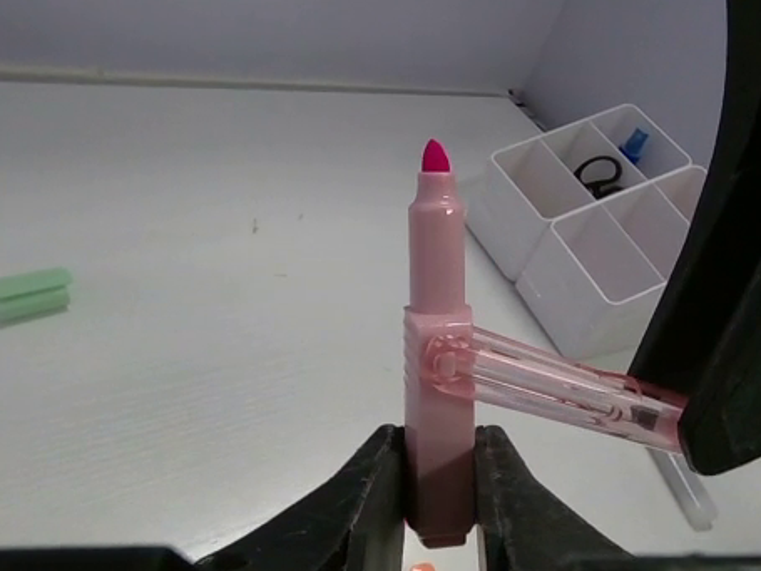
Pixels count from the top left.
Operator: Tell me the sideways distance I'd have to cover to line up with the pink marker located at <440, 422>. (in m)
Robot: Right 0.001 meters.
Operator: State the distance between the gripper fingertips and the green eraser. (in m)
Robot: 0.327 meters.
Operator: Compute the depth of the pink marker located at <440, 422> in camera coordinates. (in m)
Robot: 0.124 meters.
